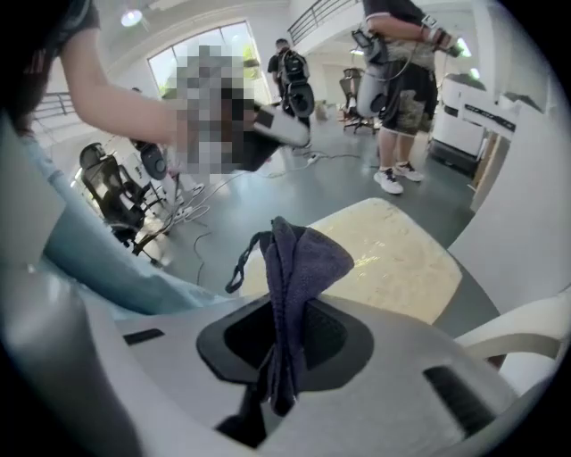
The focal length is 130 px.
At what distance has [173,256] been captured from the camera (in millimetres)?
928

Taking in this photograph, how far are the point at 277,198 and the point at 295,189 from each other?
0.607ft

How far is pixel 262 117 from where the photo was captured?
0.130m

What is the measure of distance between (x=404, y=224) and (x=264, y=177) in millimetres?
1474

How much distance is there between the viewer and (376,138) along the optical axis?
5.693 feet

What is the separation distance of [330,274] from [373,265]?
126 millimetres

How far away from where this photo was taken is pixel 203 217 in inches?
47.81

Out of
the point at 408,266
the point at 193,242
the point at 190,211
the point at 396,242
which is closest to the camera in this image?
the point at 408,266

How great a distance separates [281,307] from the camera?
83mm

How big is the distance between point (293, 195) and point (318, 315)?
107.7 cm

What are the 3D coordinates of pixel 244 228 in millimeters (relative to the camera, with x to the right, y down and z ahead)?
(-307, 40, 956)

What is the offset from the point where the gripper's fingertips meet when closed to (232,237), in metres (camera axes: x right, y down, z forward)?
(-0.383, 0.050, 0.813)

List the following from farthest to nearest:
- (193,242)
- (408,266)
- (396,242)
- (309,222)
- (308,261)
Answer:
(193,242)
(309,222)
(396,242)
(408,266)
(308,261)

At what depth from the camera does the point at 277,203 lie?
108.3cm

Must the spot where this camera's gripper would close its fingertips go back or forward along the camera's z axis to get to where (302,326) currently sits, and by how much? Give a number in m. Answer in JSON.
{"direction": "back", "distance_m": 0.025}

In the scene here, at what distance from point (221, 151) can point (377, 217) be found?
0.277m

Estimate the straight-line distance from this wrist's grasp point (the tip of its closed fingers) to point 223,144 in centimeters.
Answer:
16.5

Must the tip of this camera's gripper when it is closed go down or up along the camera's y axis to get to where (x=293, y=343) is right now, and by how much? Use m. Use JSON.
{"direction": "down", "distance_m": 0.037}

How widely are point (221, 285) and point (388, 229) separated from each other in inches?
31.32

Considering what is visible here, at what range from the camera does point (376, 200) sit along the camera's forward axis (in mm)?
261

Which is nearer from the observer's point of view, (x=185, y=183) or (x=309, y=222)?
(x=309, y=222)

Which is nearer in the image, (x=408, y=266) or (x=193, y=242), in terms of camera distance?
(x=408, y=266)

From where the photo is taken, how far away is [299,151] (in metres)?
1.865

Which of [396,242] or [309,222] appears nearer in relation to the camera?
[396,242]

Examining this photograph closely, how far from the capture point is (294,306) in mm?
82

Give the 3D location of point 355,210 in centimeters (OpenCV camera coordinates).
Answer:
(13.8, -2.7, 25.3)

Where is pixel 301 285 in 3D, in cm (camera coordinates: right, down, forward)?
(1.0, 4.1, 8.5)
